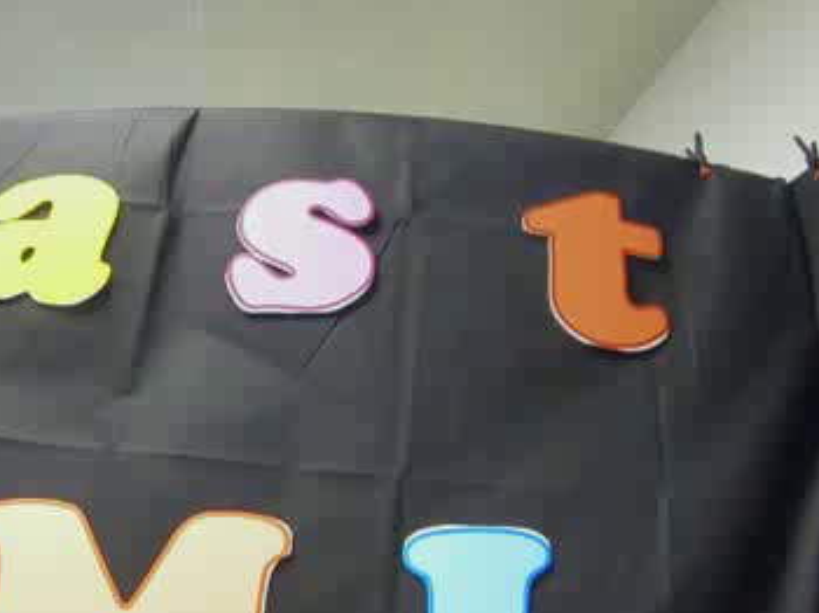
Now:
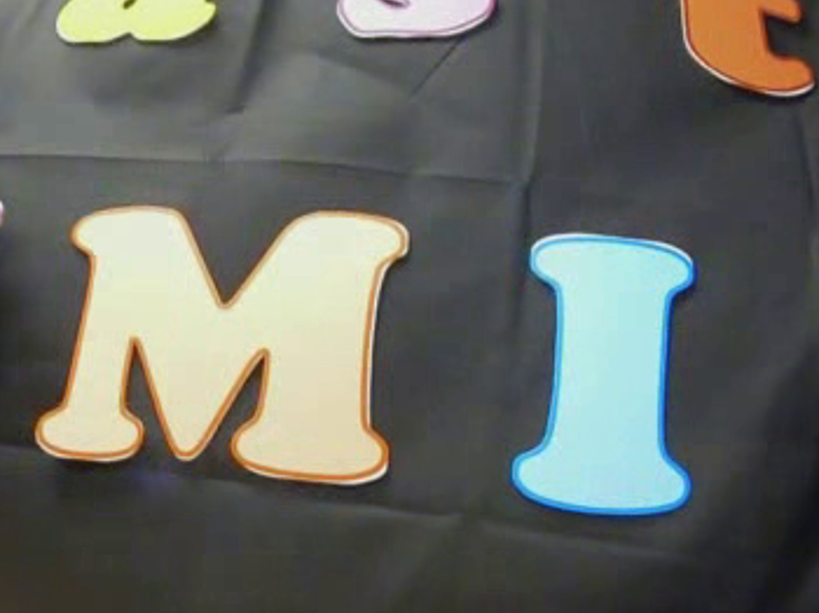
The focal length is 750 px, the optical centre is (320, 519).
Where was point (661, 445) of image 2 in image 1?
out of view
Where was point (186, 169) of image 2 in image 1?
[82, 457]
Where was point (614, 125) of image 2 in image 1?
[480, 406]
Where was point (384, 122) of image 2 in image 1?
[269, 410]
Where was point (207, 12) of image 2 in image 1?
[102, 275]
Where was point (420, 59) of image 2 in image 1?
[303, 339]
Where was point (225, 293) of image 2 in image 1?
[124, 593]
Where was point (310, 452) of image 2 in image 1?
out of view
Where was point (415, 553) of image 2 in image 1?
out of view
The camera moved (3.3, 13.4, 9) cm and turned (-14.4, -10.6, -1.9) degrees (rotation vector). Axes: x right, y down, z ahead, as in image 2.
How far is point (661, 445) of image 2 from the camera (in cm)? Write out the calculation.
Same point in image 1: out of view, so can't triangulate
Estimated depth ~ 66.0 cm
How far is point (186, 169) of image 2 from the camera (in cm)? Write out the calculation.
Same point in image 1: (82, 457)
Lens distortion: too large to triangulate
Estimated depth ~ 72.6 cm
